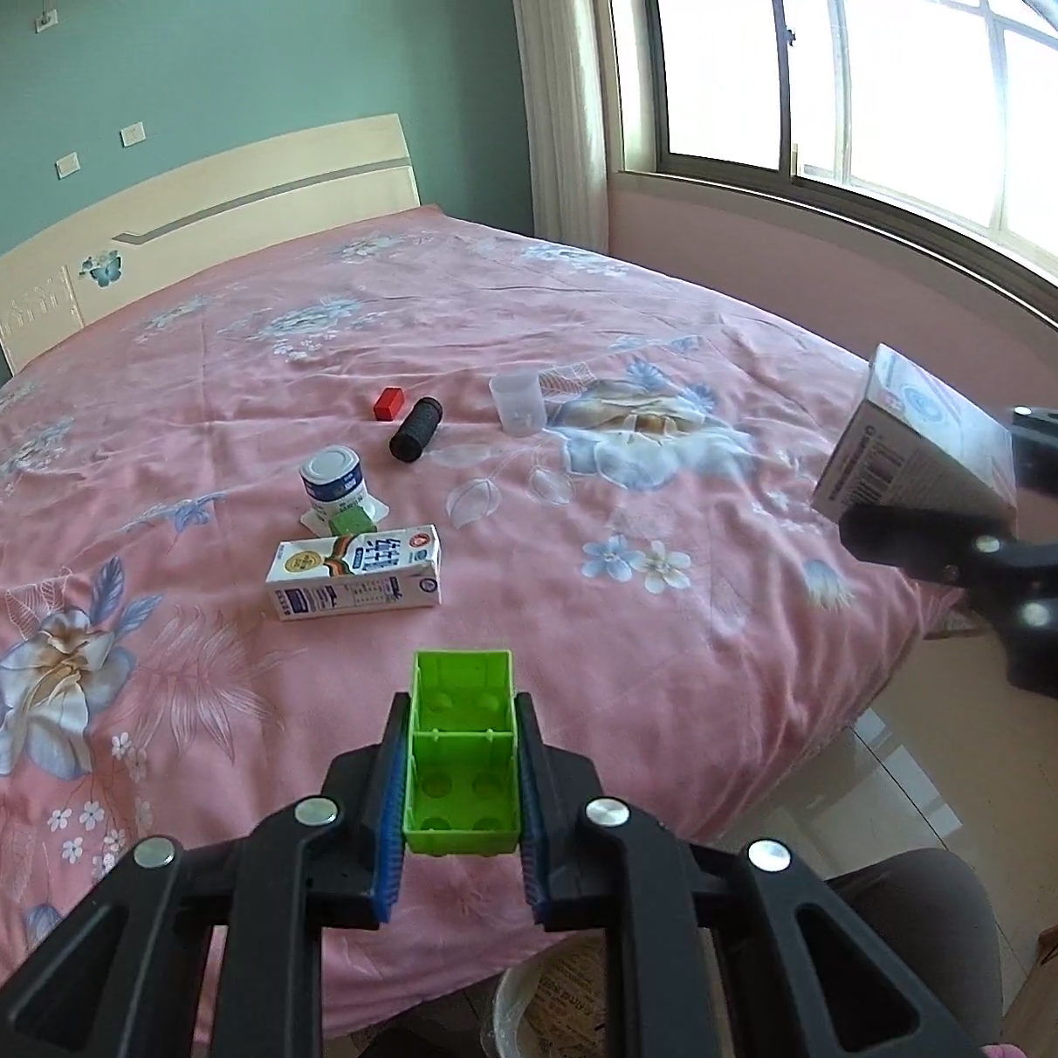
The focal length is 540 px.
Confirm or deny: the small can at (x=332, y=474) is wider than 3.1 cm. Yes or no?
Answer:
Yes
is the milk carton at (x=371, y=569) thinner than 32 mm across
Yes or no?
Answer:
No
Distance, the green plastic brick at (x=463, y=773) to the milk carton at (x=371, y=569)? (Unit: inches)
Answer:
10.4
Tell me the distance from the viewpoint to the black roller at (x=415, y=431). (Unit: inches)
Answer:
19.5
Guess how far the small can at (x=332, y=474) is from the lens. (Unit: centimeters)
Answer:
41.1
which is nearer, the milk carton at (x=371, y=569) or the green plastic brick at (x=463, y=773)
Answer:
green plastic brick
